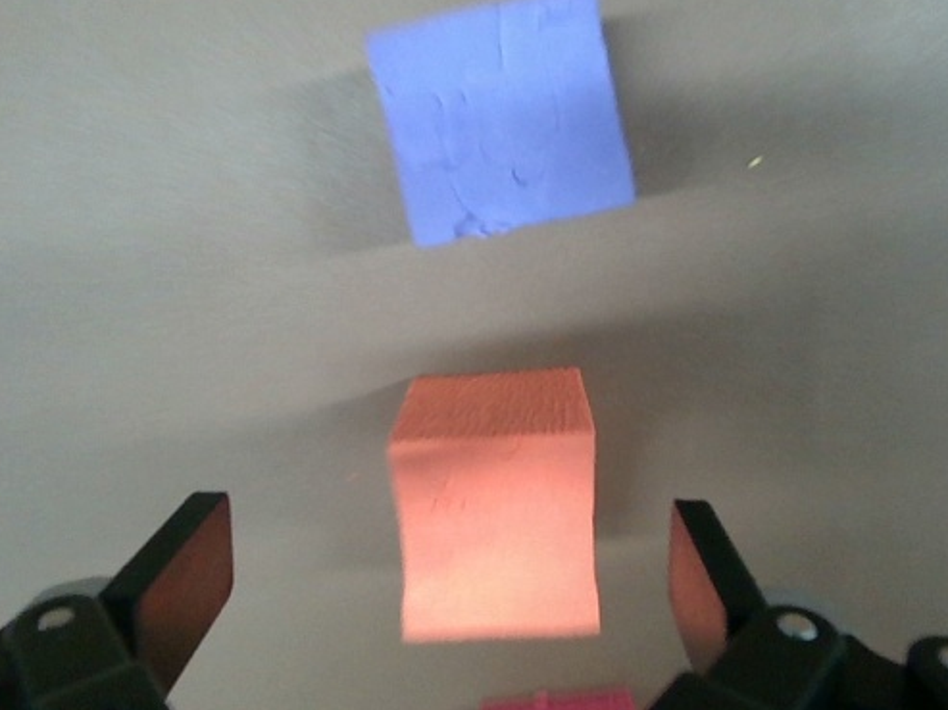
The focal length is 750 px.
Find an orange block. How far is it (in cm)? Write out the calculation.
Location: (489, 451)
Opposite edges: (398, 508), (592, 501)
Size in pixels = sqrt((592 - 398)^2 + (508 - 501)^2) = 194 px
Physical size: about 5.4 cm
Depth = focal length * physical size / size in pixels = 750 * 5.4 / 194 = 20.9 cm
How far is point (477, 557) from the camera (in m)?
0.210
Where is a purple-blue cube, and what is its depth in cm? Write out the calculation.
Location: (498, 97)
Opposite edges: (391, 140), (614, 90)
Size in pixels = sqrt((614 - 391)^2 + (140 - 90)^2) = 229 px
Physical size: about 6.0 cm
Depth = focal length * physical size / size in pixels = 750 * 6.0 / 229 = 19.7 cm
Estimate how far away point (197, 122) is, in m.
0.256
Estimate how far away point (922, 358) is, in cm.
26.5
